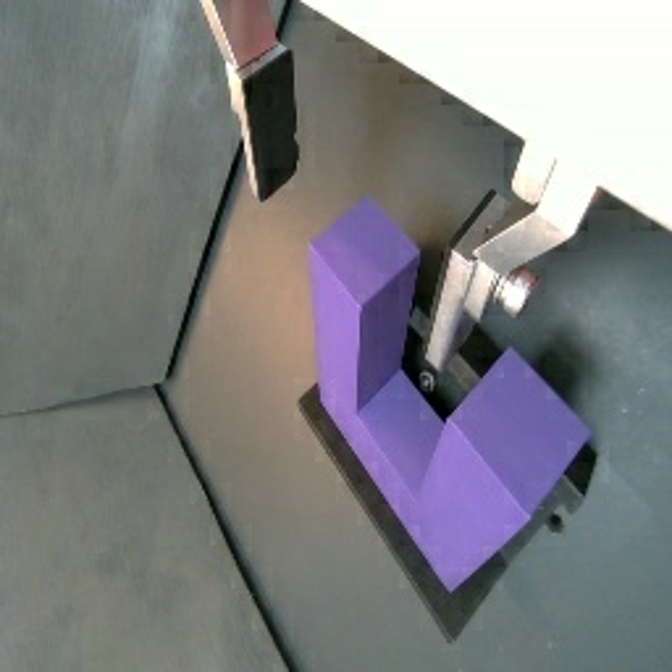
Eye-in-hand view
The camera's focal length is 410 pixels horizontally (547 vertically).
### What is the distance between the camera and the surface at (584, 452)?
about 171 millimetres

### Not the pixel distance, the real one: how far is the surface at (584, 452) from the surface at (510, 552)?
about 54 millimetres

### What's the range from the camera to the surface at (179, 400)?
about 384 millimetres

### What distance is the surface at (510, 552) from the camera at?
about 198 millimetres

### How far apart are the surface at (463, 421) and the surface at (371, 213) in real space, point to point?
about 70 millimetres

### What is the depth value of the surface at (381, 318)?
about 158 millimetres

